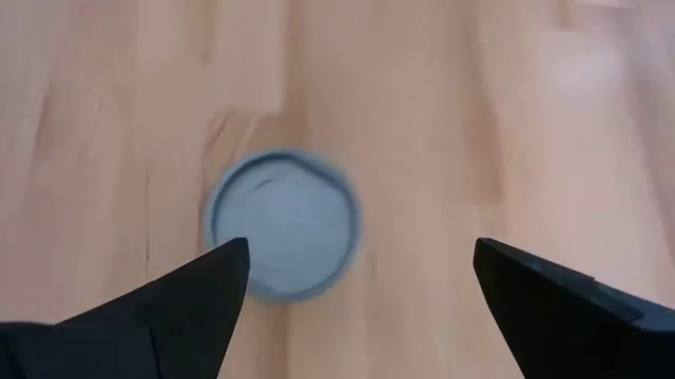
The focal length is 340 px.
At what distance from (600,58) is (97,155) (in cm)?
35.2

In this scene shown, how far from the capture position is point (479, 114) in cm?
23.2

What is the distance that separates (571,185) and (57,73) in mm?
330

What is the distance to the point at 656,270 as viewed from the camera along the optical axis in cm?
21.8

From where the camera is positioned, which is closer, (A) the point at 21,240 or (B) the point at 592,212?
(A) the point at 21,240

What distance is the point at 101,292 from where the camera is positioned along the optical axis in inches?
6.92

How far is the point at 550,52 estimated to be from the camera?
0.832 feet

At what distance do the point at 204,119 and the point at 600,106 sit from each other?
275 millimetres

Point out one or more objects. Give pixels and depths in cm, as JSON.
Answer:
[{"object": "small pale-blue-topped can", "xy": [283, 223], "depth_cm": 14.2}]

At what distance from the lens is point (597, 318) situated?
2.52 inches

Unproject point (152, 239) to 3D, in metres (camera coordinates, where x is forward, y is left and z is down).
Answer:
(0.186, 0.098, 0.026)

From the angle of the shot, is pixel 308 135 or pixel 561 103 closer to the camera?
pixel 308 135

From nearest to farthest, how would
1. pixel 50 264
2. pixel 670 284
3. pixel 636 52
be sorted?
pixel 50 264
pixel 670 284
pixel 636 52

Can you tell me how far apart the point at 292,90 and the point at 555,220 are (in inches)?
7.38

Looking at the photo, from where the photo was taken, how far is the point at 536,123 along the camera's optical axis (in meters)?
0.24

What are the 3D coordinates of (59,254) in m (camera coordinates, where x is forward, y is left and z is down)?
(0.178, 0.143, 0.032)

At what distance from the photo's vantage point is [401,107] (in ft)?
0.74

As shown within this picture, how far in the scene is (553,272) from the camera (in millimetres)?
80
